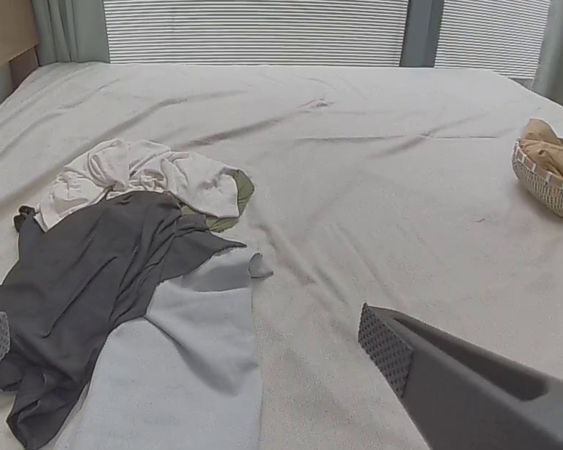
How much extra distance from the camera does the spot at x=340, y=153 have compared with the spot at x=35, y=372, in millimeters?
493 millimetres
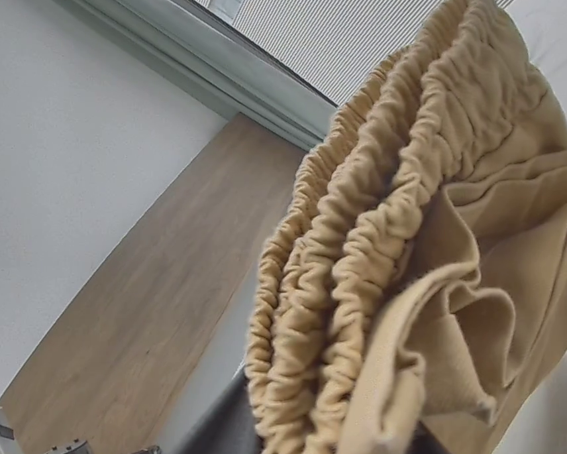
How much extra distance from the camera does the spot at x=147, y=79 have compared with the spot at x=140, y=306, in millimeters?
410 millimetres
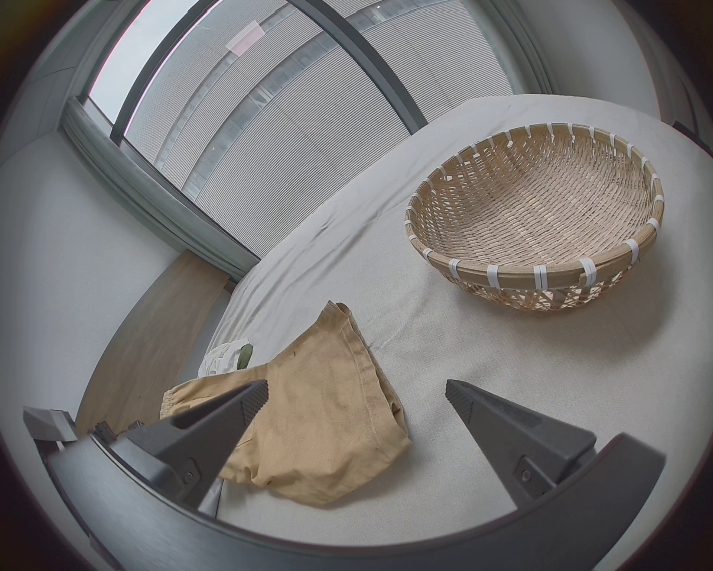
How much extra distance from the camera does the spot at x=281, y=378 have compared with the spot at x=393, y=429, in millimeters?
160 millimetres
